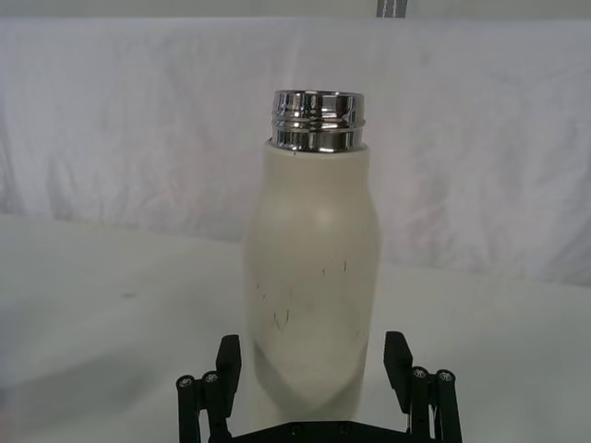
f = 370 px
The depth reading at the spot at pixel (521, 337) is 14.0 inches.
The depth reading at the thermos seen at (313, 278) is 5.9 inches.
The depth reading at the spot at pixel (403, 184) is 20.4 inches.
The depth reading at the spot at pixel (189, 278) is 17.4 inches.
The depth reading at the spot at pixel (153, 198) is 24.4 inches.
